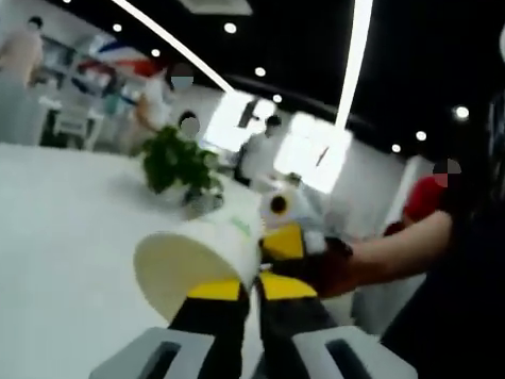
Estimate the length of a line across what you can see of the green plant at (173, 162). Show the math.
Physical size ≈ 28.5 cm
Edges: (144, 169), (214, 154)
Size in pixels = √((214 - 144)² + (169 - 154)²) = 72 px
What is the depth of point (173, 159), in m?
0.772
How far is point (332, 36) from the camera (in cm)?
251.6
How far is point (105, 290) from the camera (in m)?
0.329
